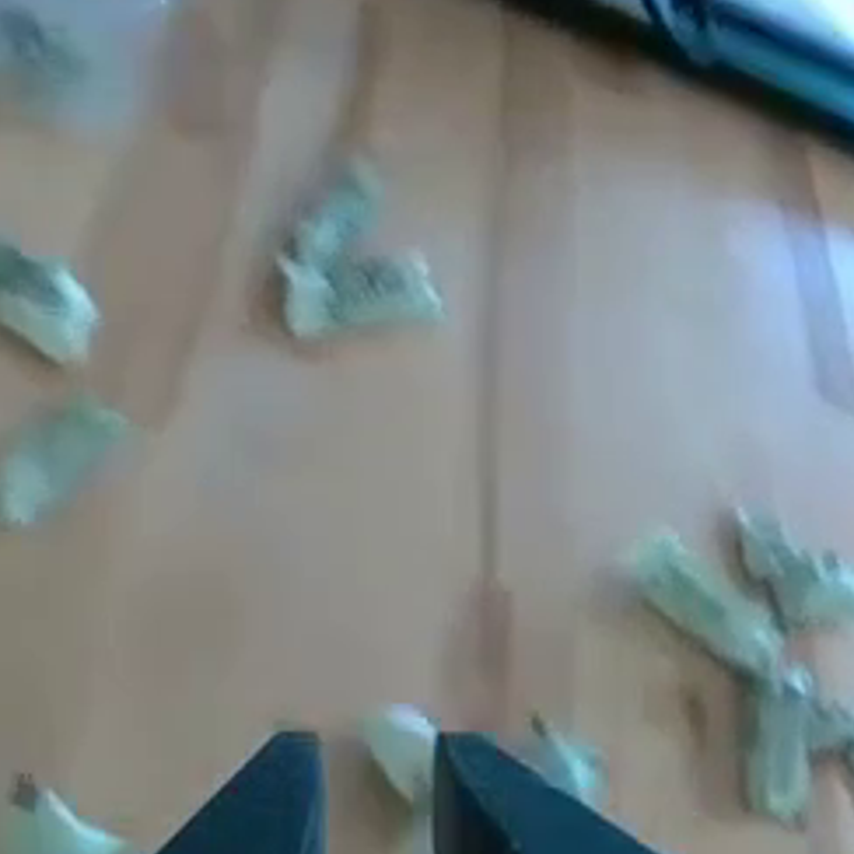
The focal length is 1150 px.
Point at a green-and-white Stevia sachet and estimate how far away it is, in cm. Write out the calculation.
Position in the image: (715, 617)
Endpoints: (634, 547), (774, 663)
Size in the image = √((774 - 634)² + (663 - 547)²) = 182 px
Actual size ≈ 5.5 cm
Distance from the camera = focal length × actual size / size in the image = 1150 × 5.5 / 182 = 34.8 cm
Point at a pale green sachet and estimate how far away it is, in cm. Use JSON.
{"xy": [64, 446], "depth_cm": 30.5}
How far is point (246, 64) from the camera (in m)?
0.44
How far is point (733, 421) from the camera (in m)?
0.42
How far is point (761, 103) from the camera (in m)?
0.56
